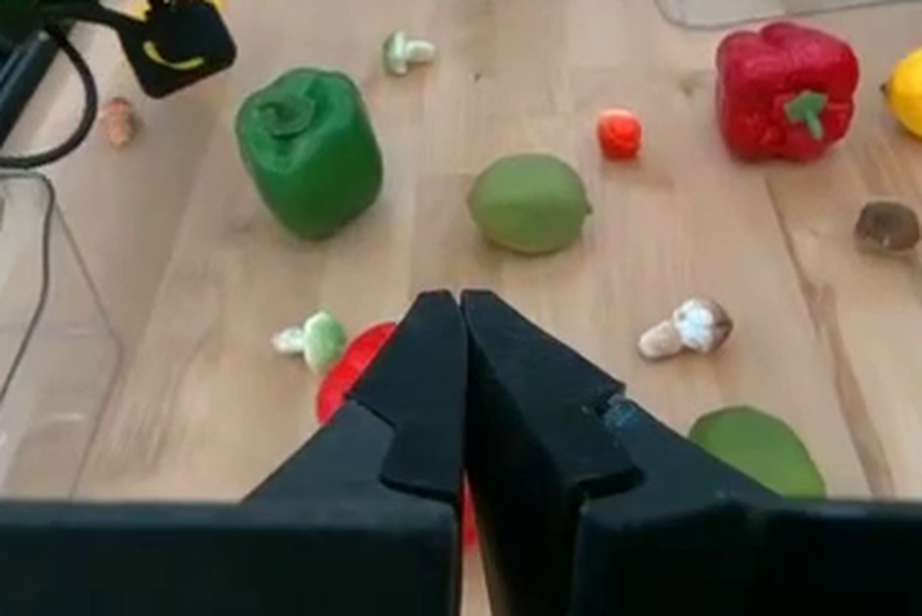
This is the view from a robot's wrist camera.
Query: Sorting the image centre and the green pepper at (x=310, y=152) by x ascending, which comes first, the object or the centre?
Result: the object
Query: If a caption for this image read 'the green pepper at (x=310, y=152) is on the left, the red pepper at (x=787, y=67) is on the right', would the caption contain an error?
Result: no
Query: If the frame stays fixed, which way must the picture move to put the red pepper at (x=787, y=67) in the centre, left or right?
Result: left
